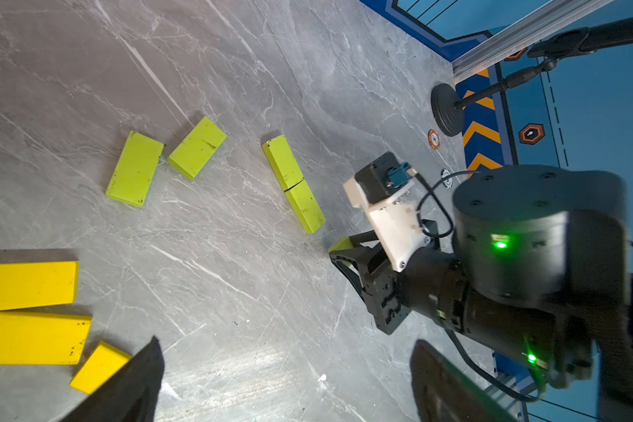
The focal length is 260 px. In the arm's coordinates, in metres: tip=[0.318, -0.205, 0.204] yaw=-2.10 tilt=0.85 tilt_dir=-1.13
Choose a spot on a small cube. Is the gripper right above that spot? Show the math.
Small cube: pixel (106, 360)
Going straight down, the gripper lands at: (185, 301)
Offset right in the picture ≈ -0.059 m
Offset up in the picture ≈ -0.037 m
Picture right, in the arm's axes = (cos(yaw), sin(yaw)) = (cos(-2.10), sin(-2.10)) = (-0.505, -0.863)
Picture up, in the arm's axes = (-sin(yaw), cos(yaw)) = (0.863, -0.505)
Move = offset right * picture right + offset up * picture up = -0.059 * (-0.505, -0.863) + (-0.037) * (0.863, -0.505) = (-0.002, 0.070) m
Goal = tip + move = (0.318, -0.205) + (-0.002, 0.070) = (0.316, -0.135) m
Length of the move = sqrt((-0.002)^2 + 0.070^2) = 0.070 m
Lined up (within 0.02 m)? 0.070 >= 0.02, so no
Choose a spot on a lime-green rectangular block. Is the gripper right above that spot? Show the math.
Lime-green rectangular block: pixel (276, 148)
Going straight down, the gripper lands at: (185, 301)
Offset right in the picture ≈ 0.088 m
Offset up in the picture ≈ 0.163 m
Picture right, in the arm's axes = (cos(yaw), sin(yaw)) = (cos(-2.10), sin(-2.10)) = (-0.505, -0.863)
Picture up, in the arm's axes = (-sin(yaw), cos(yaw)) = (0.863, -0.505)
Move = offset right * picture right + offset up * picture up = 0.088 * (-0.505, -0.863) + 0.163 * (0.863, -0.505) = (0.096, -0.158) m
Goal = tip + move = (0.318, -0.205) + (0.096, -0.158) = (0.414, -0.363) m
Length of the move = sqrt(0.096^2 + (-0.158)^2) = 0.185 m
Lined up (within 0.02 m)? 0.185 >= 0.02, so no
